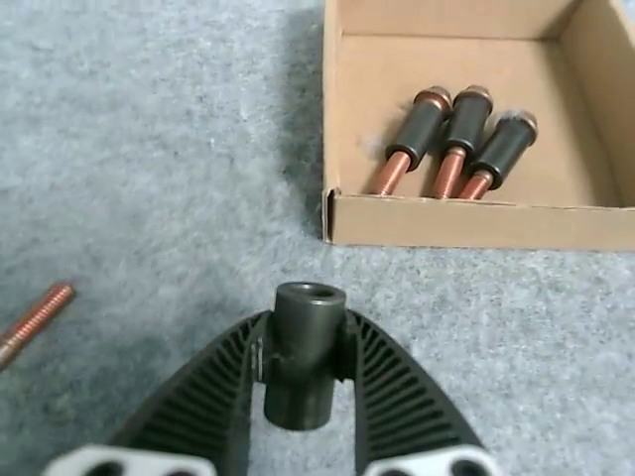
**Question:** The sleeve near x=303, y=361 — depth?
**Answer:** 11.5 cm

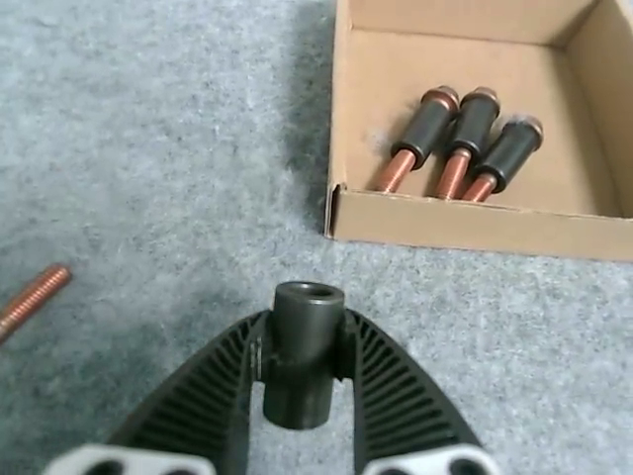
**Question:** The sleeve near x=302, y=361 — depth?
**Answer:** 11.6 cm

